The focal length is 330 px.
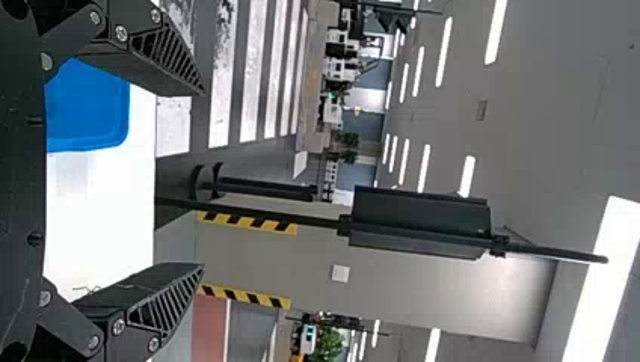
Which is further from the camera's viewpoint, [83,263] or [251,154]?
[251,154]

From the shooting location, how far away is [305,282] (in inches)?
99.58

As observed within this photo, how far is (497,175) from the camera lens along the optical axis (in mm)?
3472

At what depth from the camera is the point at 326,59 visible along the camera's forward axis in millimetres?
9241

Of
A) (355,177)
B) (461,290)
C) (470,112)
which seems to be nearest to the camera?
(461,290)

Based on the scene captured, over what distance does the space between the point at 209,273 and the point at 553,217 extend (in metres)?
2.69

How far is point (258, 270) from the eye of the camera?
2.55 meters

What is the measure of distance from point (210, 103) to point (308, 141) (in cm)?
487.4

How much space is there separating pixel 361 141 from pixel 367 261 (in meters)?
9.32

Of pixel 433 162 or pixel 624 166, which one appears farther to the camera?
pixel 433 162

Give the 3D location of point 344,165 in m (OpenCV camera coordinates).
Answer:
(0.882, -0.526, 11.767)

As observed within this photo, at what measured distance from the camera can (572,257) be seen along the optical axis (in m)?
1.57

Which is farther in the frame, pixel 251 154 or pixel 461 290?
pixel 251 154

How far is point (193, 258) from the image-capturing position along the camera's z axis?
2566mm

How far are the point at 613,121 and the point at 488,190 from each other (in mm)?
1699

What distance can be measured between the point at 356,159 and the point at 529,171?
8.72 metres

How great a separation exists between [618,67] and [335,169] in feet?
31.15

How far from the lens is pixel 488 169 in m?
3.71

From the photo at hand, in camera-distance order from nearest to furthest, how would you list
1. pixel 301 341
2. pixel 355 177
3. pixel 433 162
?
pixel 433 162
pixel 301 341
pixel 355 177

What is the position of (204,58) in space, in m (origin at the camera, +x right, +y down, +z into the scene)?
(-0.819, -0.864, 2.302)

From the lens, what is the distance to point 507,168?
3.28 m

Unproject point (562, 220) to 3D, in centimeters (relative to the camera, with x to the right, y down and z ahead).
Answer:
(175.1, 29.9, 234.3)

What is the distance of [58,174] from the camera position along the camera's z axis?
0.40 meters
